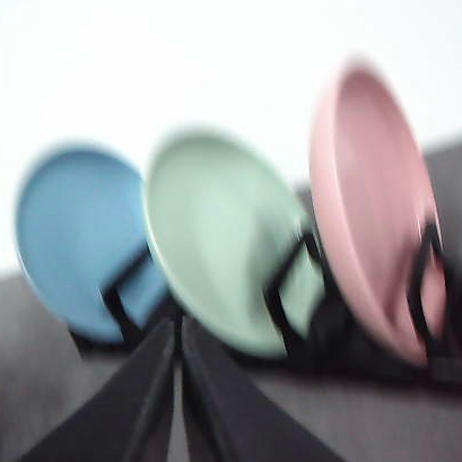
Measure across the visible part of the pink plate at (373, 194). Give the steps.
True size ~ 19.4 cm
Opposite edges: (347, 67), (405, 358)
Size in the image = sqrt((405 - 347)**2 + (358 - 67)**2) = 297 px
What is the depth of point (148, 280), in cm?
56.1
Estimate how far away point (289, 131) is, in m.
0.726
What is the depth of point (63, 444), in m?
0.073
